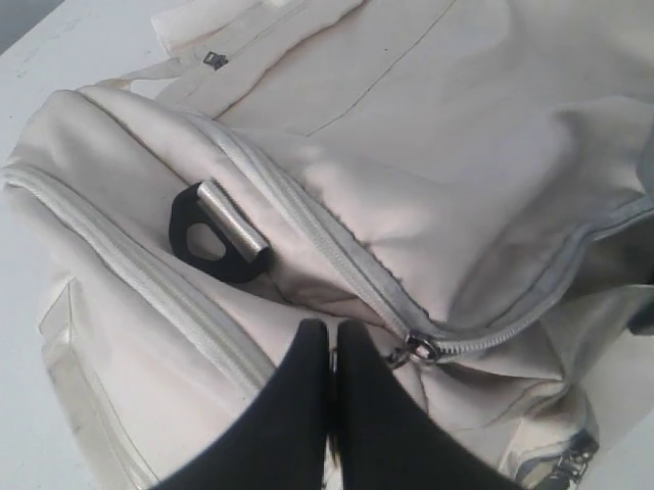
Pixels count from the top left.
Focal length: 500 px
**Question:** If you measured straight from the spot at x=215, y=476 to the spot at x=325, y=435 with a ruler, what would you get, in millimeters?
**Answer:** It's about 40 mm.

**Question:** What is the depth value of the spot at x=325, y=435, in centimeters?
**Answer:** It's about 9.7 cm away.

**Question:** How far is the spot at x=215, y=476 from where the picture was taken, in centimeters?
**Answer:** 6.1 cm.

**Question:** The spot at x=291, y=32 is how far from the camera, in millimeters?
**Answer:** Looks like 401 mm.

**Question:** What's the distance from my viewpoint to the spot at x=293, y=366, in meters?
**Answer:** It's about 0.092 m away.

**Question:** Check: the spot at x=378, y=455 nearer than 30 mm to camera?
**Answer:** no

